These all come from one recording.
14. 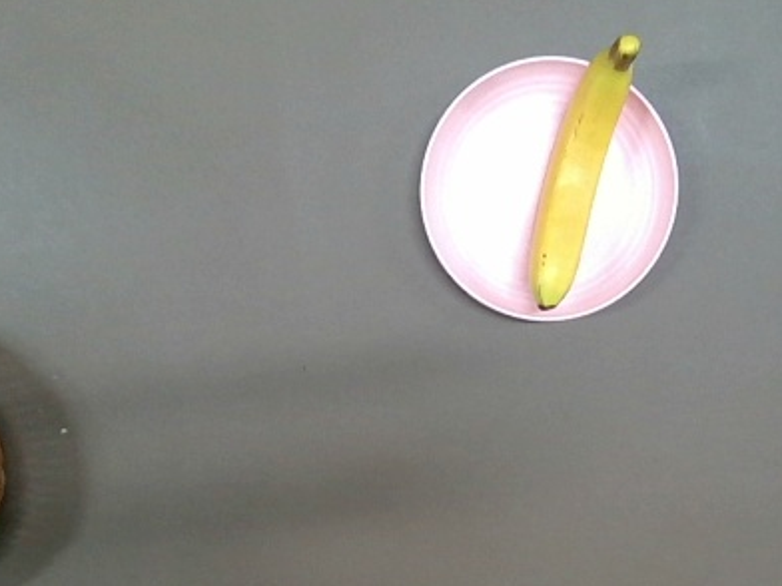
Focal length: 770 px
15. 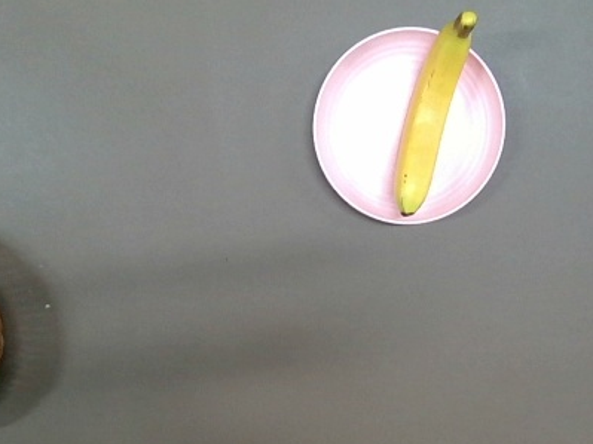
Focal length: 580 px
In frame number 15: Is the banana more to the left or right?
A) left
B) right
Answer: B
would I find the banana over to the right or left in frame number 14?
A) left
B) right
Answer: B
